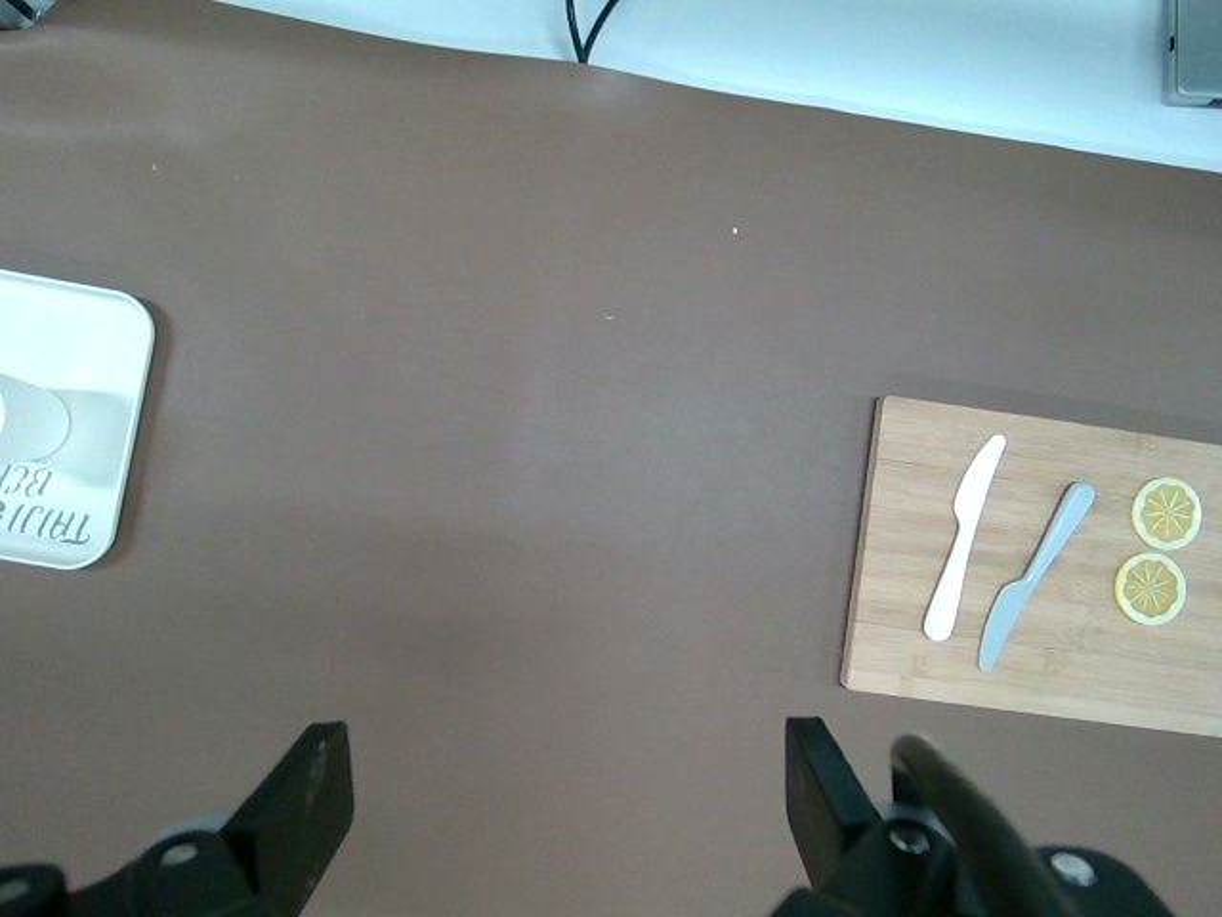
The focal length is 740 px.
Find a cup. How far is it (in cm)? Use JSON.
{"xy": [35, 421], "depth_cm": 57.6}
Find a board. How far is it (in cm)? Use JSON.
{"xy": [1075, 660], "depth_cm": 59.5}
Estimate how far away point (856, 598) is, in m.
0.59
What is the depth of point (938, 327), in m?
0.61
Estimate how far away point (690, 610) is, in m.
0.60
